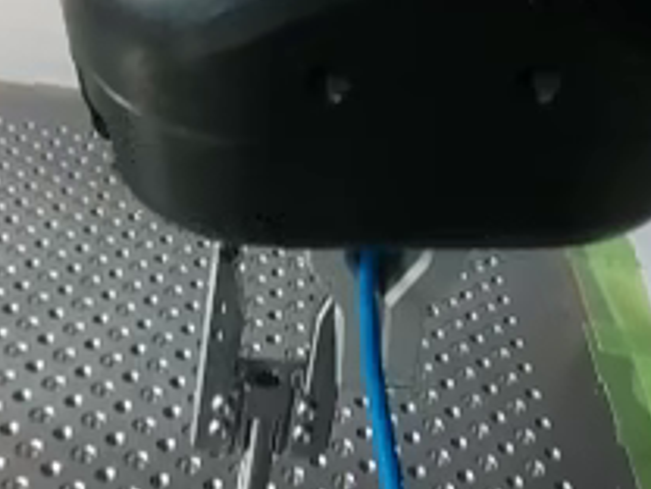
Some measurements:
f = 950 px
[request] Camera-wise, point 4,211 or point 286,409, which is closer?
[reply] point 286,409
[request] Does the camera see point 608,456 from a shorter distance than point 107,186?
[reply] yes
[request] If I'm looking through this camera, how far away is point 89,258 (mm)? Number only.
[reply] 474
